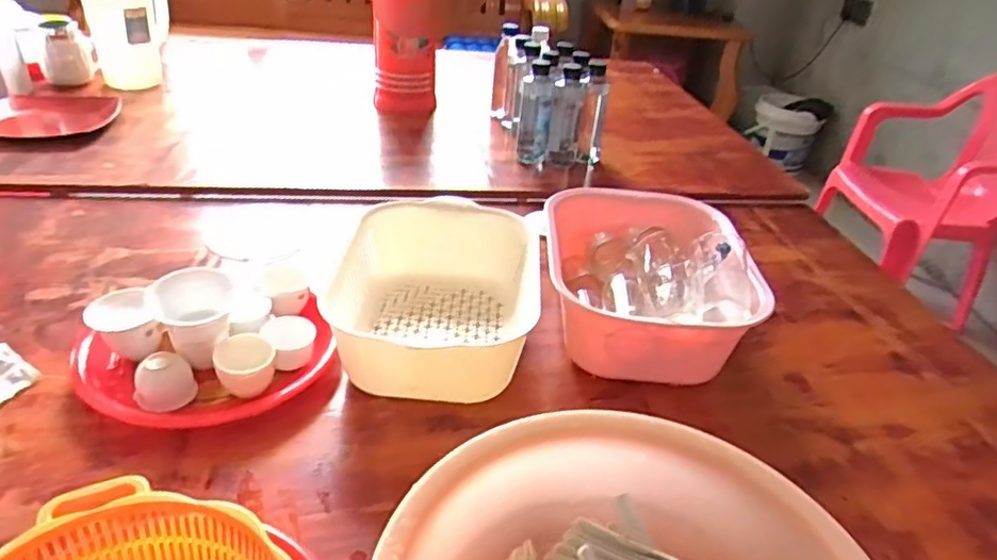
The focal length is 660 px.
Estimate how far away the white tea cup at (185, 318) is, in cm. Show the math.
Edges: (195, 267), (195, 369)
Physical size ≈ 10.4 cm
Size in pixels = 369 − 267 = 102 px
Depth = focal length × physical size / size in pixels = 660 × 10.4 / 102 = 67.3 cm
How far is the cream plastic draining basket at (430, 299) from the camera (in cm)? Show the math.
Edges: (317, 299), (541, 299)
Physical size ≈ 25.8 cm
Size in pixels = 541 − 317 = 224 px
Depth = focal length × physical size / size in pixels = 660 × 25.8 / 224 = 76.0 cm
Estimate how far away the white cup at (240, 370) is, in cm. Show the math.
Edges: (243, 333), (243, 399)
Physical size ≈ 6.5 cm
Size in pixels = 399 − 333 = 66 px
Depth = focal length × physical size / size in pixels = 660 × 6.5 / 66 = 65.0 cm
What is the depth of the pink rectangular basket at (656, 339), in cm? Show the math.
Edges: (554, 289), (772, 290)
Physical size ≈ 25.7 cm
Size in pixels = √((772 − 554)² + (290 − 289)²) = 218 px
Depth = focal length × physical size / size in pixels = 660 × 25.7 / 218 = 77.8 cm
